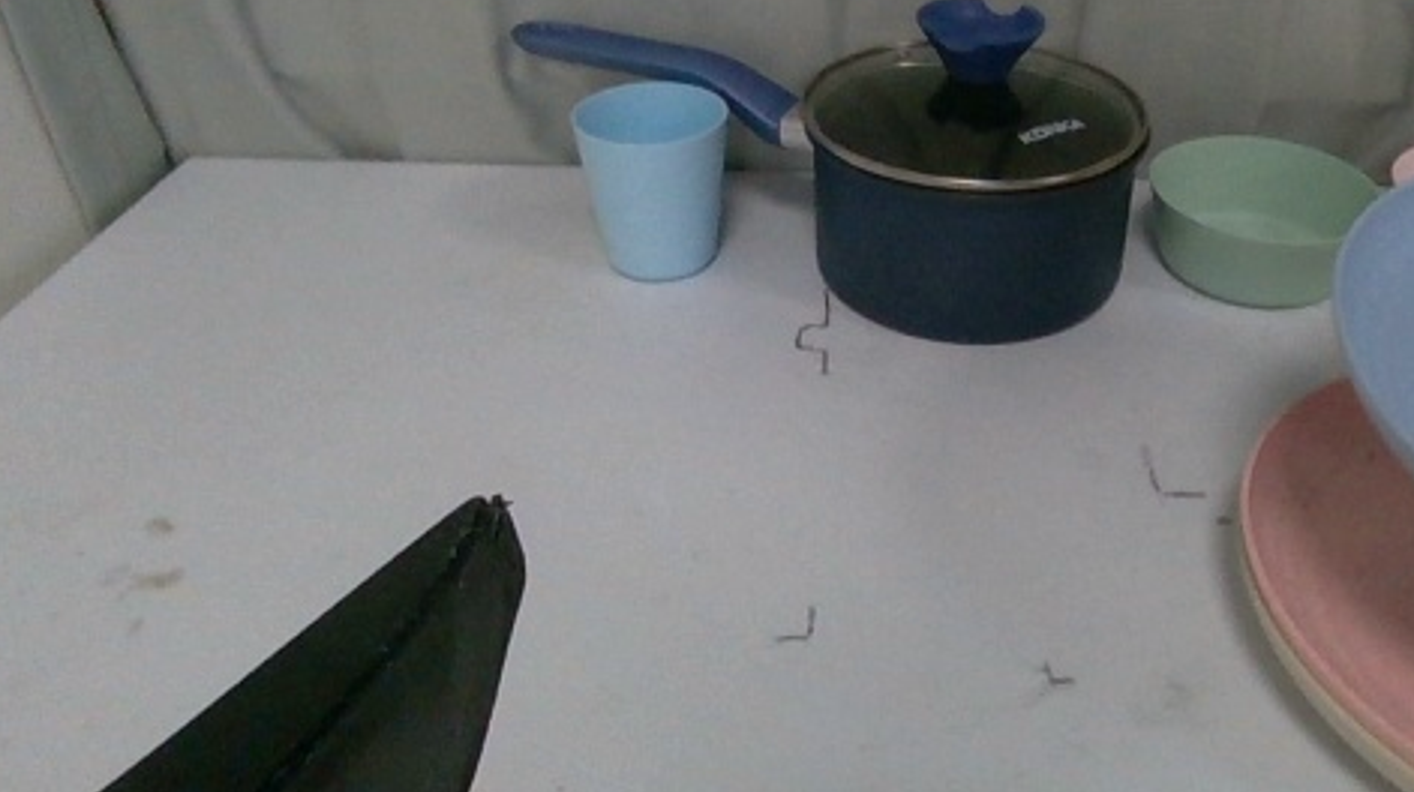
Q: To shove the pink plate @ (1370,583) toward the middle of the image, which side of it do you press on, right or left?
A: right
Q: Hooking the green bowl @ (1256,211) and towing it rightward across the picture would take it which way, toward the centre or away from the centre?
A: away from the centre
